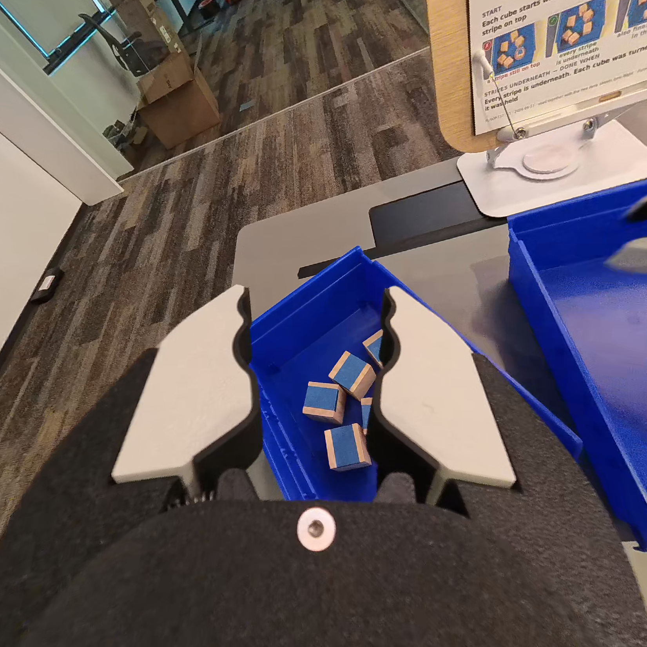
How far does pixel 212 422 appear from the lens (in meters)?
0.071

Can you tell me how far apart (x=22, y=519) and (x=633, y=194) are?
47.5 centimetres

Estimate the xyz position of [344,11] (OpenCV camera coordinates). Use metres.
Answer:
(0.221, -3.260, 3.136)

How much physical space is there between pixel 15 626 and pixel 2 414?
2514mm

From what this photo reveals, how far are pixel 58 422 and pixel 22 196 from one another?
1890mm

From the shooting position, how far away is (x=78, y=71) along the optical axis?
9.798 ft

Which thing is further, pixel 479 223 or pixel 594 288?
pixel 479 223

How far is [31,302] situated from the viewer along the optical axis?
2235 mm

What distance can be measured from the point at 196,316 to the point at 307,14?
194.50 inches

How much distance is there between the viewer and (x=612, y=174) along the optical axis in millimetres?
431

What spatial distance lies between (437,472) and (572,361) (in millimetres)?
277

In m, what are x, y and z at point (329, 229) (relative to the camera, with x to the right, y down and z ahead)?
(0.011, -0.173, 0.566)

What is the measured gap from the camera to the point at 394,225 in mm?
521

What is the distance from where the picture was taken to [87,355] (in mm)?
1781

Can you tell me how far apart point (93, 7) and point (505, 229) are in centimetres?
552.7

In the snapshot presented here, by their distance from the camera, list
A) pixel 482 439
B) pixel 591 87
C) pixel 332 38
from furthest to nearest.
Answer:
1. pixel 332 38
2. pixel 591 87
3. pixel 482 439

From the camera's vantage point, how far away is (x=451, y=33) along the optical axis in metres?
0.304

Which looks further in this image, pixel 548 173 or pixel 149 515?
pixel 548 173

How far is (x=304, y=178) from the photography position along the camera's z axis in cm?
191.7

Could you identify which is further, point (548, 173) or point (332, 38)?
point (332, 38)

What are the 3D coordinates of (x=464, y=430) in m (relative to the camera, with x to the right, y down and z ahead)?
(0.031, 0.023, 0.072)

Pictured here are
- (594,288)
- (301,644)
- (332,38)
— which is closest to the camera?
(301,644)

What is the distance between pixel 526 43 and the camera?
30.2cm
